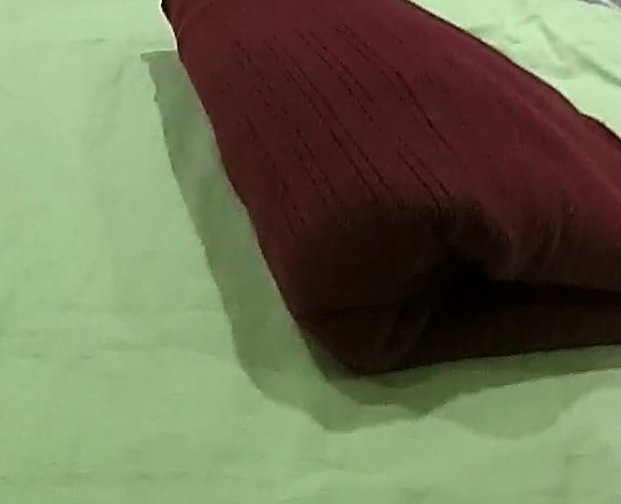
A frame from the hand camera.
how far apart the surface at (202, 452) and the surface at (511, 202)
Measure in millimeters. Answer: Close to 115 mm.
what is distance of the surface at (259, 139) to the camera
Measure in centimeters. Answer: Roughly 19.8 cm.
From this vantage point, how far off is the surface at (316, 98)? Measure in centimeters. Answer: Close to 19.2 cm.
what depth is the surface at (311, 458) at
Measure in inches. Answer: The depth is 6.2 in.
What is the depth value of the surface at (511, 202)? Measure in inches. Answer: About 6.4 in.
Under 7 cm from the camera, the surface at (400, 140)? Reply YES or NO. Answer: NO
